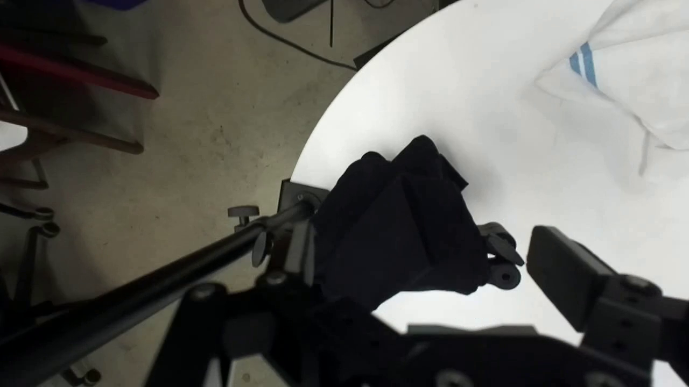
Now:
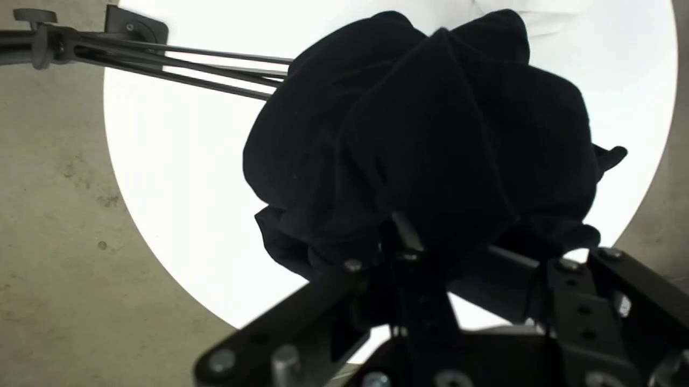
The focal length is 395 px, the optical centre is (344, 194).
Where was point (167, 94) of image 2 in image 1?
hidden
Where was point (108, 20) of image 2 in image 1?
[282, 194]
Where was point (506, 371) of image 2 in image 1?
on the gripper
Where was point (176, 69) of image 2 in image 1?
hidden
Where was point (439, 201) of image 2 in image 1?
moved
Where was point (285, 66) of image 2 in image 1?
hidden
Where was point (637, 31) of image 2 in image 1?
out of view
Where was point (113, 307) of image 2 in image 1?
out of view
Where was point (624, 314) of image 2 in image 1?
on the gripper
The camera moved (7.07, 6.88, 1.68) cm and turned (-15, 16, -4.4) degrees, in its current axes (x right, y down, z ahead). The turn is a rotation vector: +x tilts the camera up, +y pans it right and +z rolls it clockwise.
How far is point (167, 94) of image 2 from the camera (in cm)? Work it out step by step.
Same point in image 1: hidden, so can't triangulate
Depth ≈ 61.1 cm
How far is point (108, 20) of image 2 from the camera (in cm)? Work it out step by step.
Same point in image 1: (282, 194)
Lens distortion: small
Corrected for the turn = (282, 194) rotated by (15, -16, 4.4) degrees = (159, 72)
Shift in y = 72 − 20 = 52 px
Pixels from centre = 72 − 194 = -122 px
Depth = (focal length × move down − pixels from centre × move ahead) / shift = (395 × 6.88 − (-122) × 1.68) / 52 = (2717.6 − (-204.96)) / 52 = 2922.56 / 52 = 56.2 cm
